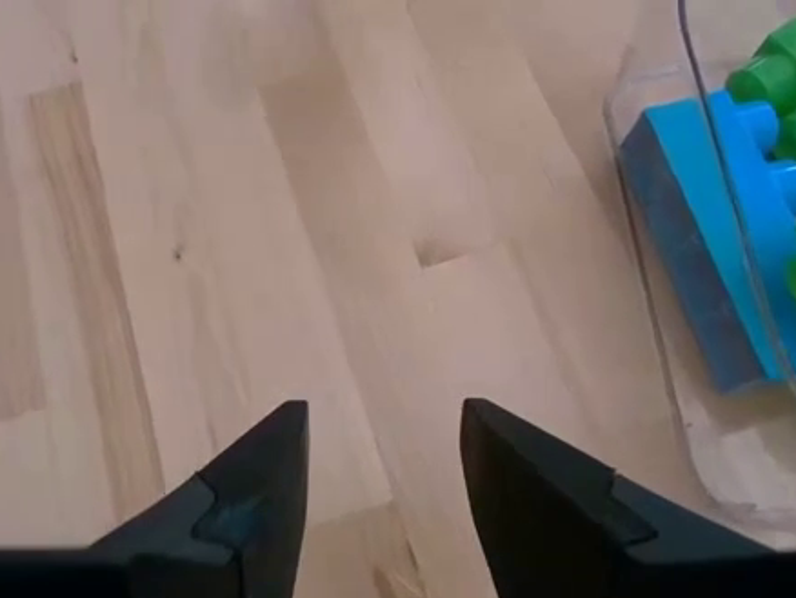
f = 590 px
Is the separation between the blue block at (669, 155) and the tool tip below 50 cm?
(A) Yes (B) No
A
